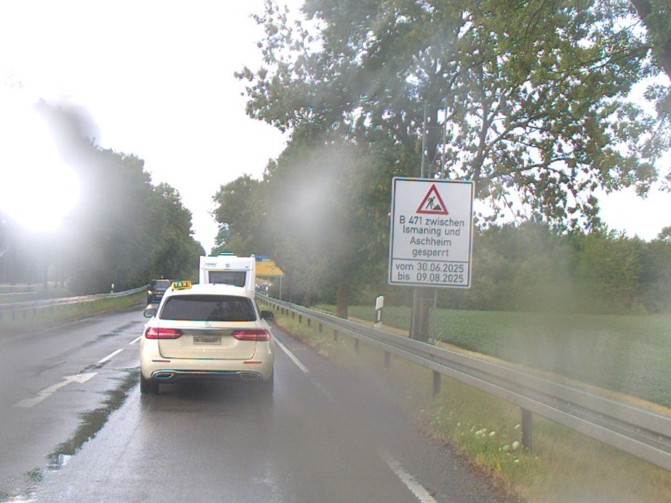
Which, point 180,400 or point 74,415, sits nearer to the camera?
point 74,415

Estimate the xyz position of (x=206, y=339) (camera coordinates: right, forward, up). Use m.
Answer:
(-1.65, 12.68, -1.07)

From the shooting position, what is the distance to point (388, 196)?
27.0 metres

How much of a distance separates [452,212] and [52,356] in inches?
400

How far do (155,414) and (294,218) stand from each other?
114 feet

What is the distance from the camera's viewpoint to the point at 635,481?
28.2 feet

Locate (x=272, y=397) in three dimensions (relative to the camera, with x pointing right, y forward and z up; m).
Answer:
(-0.86, 13.47, -1.89)

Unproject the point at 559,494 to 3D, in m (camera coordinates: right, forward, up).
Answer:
(1.58, 7.17, -1.64)

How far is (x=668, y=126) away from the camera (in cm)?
1625

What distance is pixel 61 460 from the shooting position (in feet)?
28.0

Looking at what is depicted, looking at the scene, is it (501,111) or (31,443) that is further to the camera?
(501,111)

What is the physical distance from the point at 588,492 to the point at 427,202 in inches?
687

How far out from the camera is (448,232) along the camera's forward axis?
80.4ft

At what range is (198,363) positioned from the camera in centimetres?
1250

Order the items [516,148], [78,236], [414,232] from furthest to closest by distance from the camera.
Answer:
[78,236]
[516,148]
[414,232]

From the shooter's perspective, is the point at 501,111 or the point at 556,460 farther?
the point at 501,111

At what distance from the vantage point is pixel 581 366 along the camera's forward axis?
3697 centimetres

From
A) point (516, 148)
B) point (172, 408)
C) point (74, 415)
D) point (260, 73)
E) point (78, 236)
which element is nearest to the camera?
point (74, 415)

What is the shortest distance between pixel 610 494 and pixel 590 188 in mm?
25814

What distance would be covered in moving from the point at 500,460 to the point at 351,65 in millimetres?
21189

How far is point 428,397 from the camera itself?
42.4 feet

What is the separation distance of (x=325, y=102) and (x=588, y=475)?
70.4ft

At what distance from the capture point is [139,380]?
12.5m
